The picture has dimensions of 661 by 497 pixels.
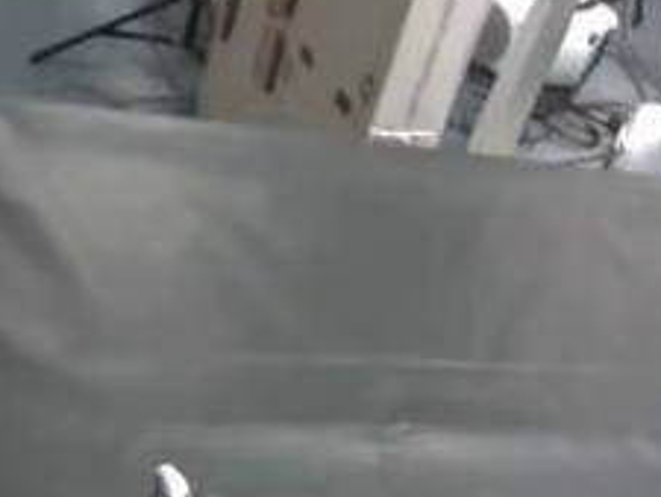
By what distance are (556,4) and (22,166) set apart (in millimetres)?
1292

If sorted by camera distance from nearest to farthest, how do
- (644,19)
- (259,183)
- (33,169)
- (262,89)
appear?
(33,169)
(259,183)
(262,89)
(644,19)

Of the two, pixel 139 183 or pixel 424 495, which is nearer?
pixel 424 495

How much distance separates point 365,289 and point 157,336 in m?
0.097

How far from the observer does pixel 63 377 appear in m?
0.294

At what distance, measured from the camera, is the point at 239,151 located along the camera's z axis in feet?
1.462

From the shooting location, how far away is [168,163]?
0.419 m

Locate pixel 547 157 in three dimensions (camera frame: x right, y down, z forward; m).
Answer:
(0.538, -0.229, 2.637)

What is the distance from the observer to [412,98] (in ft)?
4.364

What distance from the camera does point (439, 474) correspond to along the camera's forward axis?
316mm

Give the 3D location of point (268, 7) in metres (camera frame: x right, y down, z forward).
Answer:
(-0.110, -0.410, 1.678)

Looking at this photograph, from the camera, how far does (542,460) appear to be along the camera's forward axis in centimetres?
34.0

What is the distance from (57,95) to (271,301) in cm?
190.3

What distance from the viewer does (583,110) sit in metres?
2.986

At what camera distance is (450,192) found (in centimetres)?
47.6

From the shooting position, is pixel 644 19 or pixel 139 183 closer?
pixel 139 183

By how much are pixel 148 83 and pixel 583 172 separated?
74.59 inches

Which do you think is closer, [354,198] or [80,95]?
[354,198]

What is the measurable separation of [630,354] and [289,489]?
0.592ft

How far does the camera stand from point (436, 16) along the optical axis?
1.271 m

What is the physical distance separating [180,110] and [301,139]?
1.813 metres

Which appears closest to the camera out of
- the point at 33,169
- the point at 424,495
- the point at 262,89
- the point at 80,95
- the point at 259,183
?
the point at 424,495

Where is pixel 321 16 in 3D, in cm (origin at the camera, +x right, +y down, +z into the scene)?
(-1.9, -34.8, 149.6)
